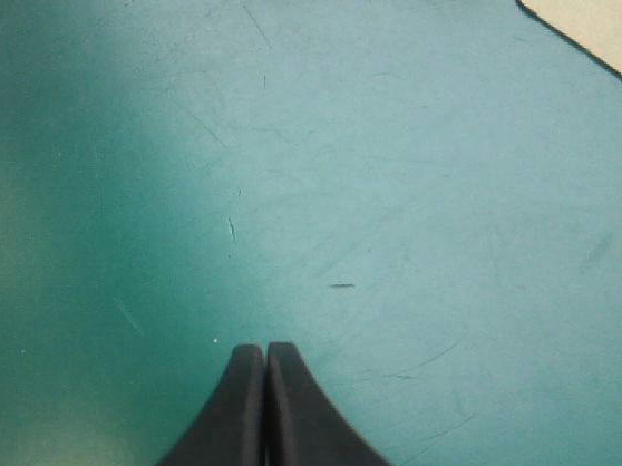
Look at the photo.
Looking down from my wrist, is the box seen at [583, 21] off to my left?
No.
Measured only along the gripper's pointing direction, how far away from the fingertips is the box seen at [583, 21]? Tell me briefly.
15.7 centimeters.
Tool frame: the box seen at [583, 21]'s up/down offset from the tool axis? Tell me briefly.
Should be 7.5 centimeters up.
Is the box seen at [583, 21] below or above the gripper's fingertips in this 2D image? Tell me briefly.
The box seen at [583, 21] appears above the gripper's fingertips in the 2D image.
